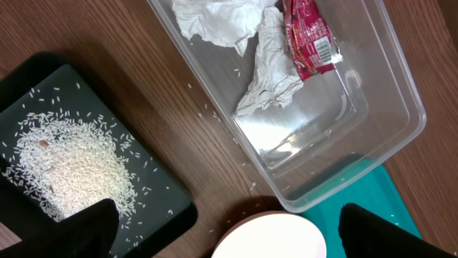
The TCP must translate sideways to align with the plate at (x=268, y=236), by 6.2 cm right.
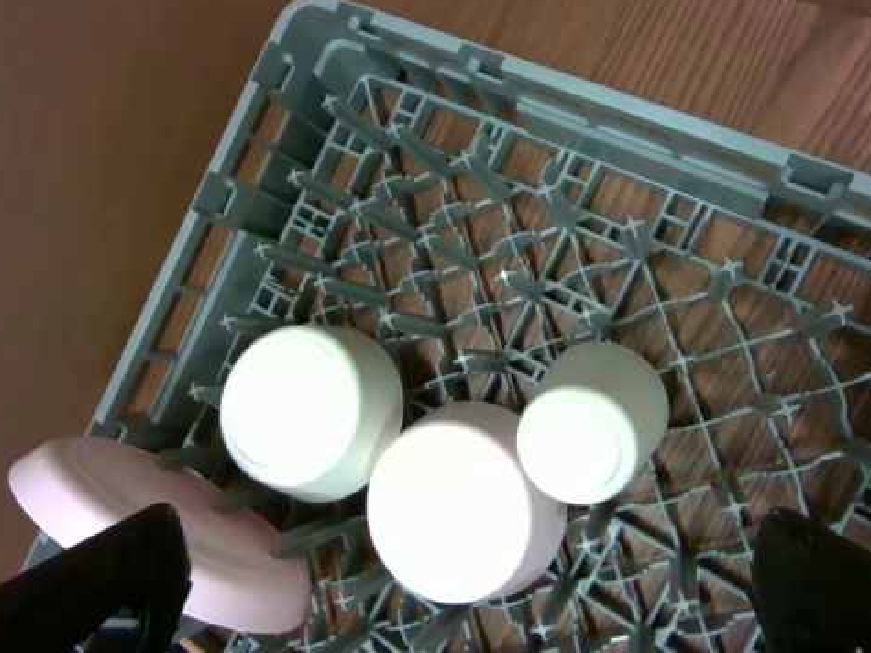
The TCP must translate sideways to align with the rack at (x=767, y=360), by 18.1 cm right.
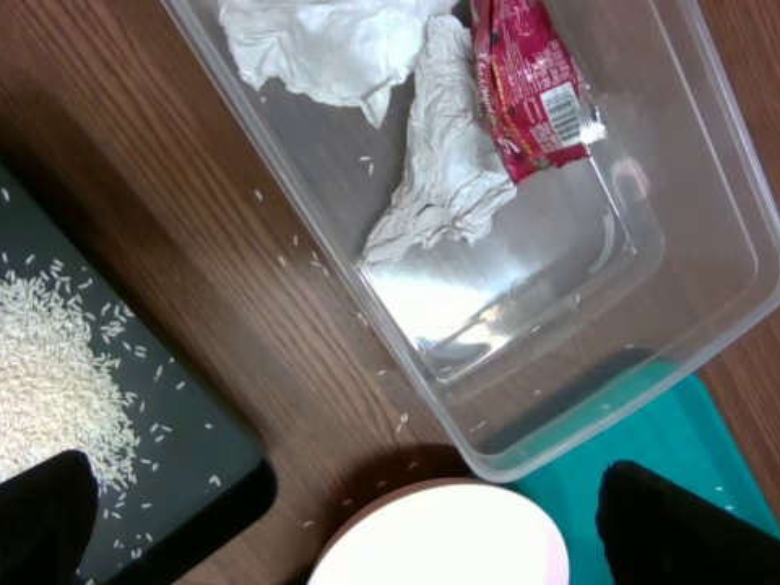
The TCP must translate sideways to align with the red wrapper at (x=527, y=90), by 9.5 cm right.
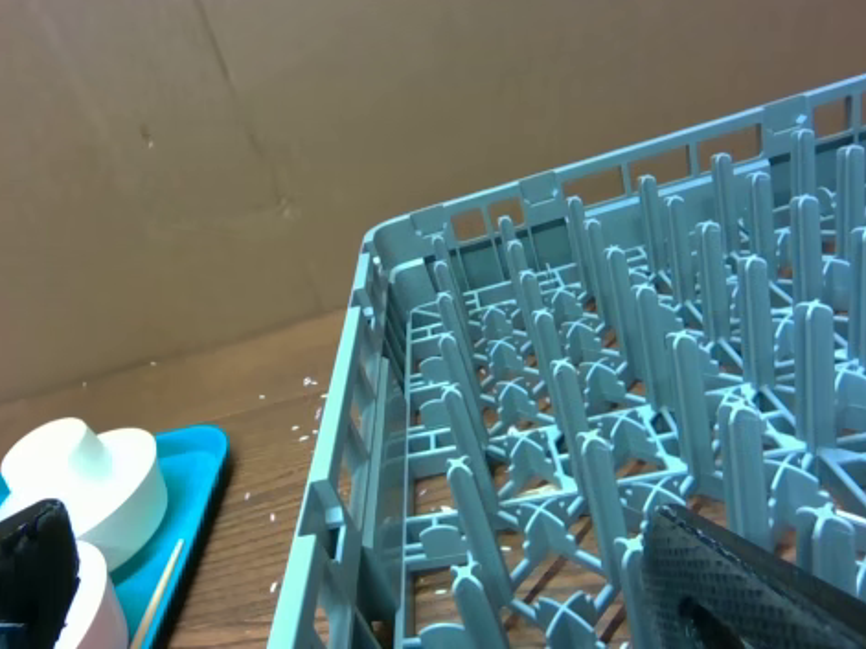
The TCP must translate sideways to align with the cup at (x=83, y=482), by 17.7 cm left.
